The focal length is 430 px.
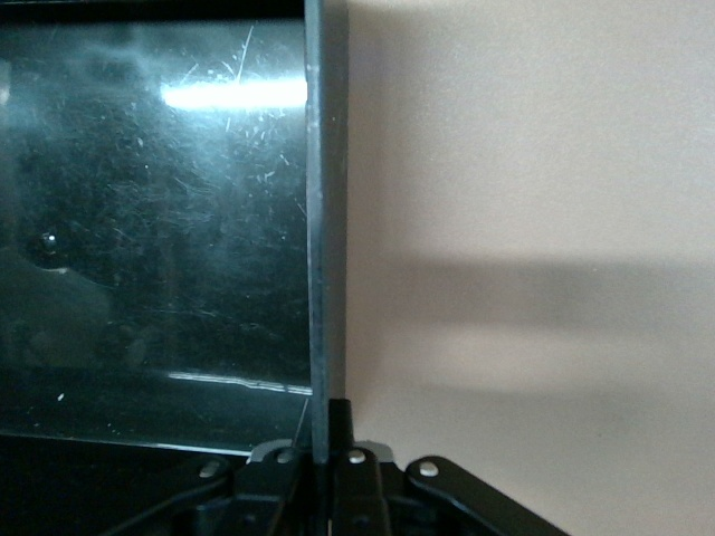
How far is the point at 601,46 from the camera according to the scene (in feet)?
0.568

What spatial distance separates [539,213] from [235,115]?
0.142 m

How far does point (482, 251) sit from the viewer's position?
0.194 meters

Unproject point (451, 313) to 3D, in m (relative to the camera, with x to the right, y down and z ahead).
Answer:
(0.042, 0.020, 0.200)

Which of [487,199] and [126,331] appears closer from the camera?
[487,199]

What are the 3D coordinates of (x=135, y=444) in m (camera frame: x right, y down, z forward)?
(-0.116, 0.091, 0.222)

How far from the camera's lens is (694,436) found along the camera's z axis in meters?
0.193

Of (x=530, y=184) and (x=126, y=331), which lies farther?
(x=126, y=331)

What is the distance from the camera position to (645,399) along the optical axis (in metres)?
0.194

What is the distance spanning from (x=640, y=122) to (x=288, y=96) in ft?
0.485

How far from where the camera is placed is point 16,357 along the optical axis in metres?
0.231

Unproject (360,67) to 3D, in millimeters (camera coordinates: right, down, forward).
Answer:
(0, -89, 190)

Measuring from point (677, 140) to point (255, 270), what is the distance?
191 millimetres

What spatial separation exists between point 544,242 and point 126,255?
19.9 centimetres

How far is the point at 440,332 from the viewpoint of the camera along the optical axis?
202mm

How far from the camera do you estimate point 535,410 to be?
0.656ft

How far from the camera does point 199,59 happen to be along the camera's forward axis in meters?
0.191

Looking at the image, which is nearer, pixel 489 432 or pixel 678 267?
pixel 678 267

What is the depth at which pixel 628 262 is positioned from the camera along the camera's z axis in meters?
0.185
